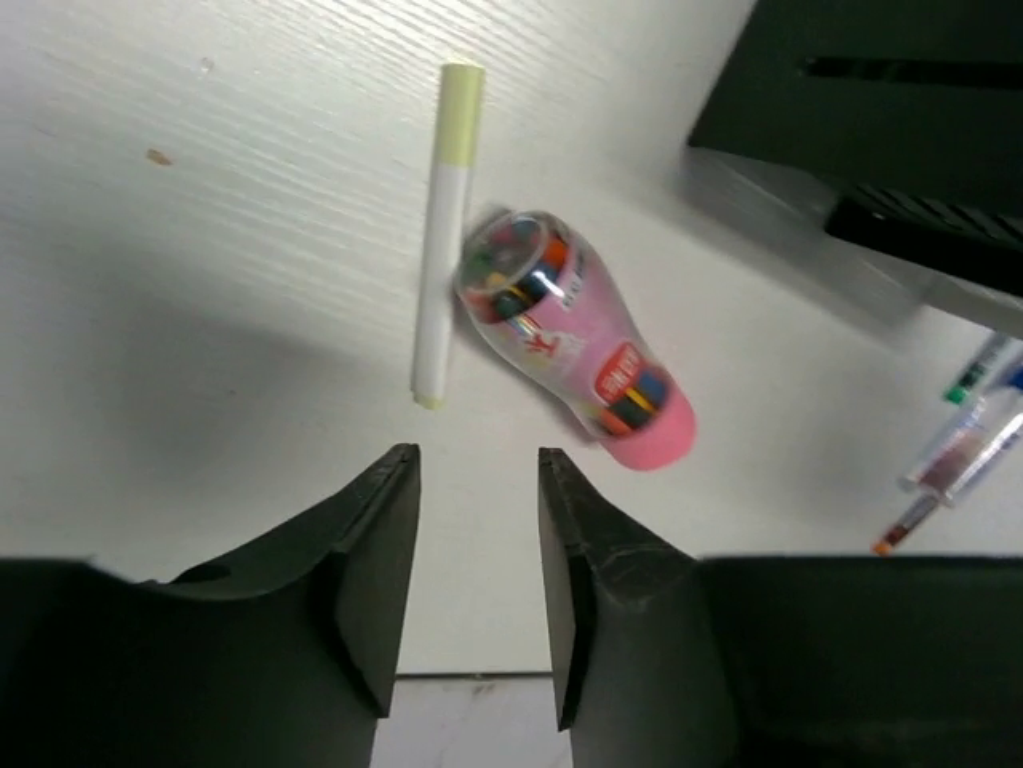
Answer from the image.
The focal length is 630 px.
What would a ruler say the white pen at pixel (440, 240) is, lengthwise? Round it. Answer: The actual length of the white pen at pixel (440, 240) is close to 5 inches.
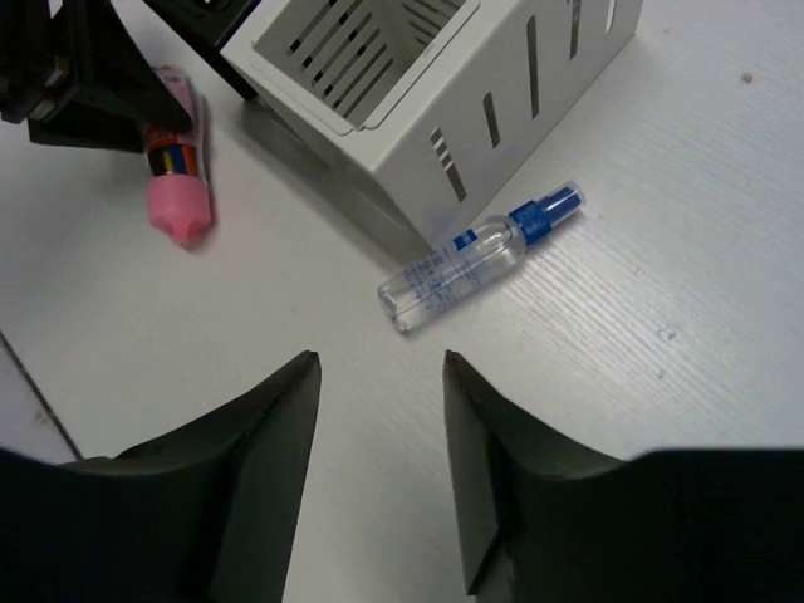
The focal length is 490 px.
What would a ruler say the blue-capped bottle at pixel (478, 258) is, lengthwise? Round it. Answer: The actual length of the blue-capped bottle at pixel (478, 258) is close to 5 inches.
